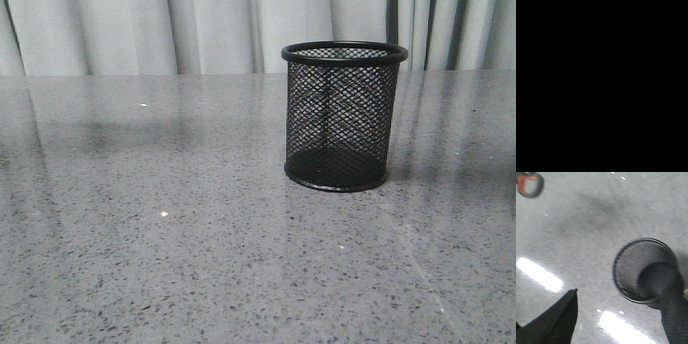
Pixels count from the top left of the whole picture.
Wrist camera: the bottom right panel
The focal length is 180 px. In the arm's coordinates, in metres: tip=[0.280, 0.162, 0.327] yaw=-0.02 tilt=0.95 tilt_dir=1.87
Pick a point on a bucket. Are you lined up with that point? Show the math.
Bucket: pixel (646, 271)
Going straight down, the gripper lands at: (675, 331)
Offset right in the image ≈ -0.030 m
Offset up in the image ≈ 0.100 m
Image right, in the arm's axes = (cos(yaw), sin(yaw)) = (cos(-0.02), sin(-0.02)) = (1.000, -0.020)
Image up, in the arm's axes = (-sin(yaw), cos(yaw)) = (0.020, 1.000)
Move = offset right × image right + offset up × image up = -0.030 × (1.000, -0.020) + 0.100 × (0.020, 1.000) = (-0.028, 0.101) m
Goal = tip + move = (0.280, 0.162) + (-0.028, 0.101) = (0.252, 0.263) m
Length of the move = √((-0.028)² + 0.101²) = 0.105 m
Lined up (within 0.02 m)? 0.105 ≥ 0.02, so no
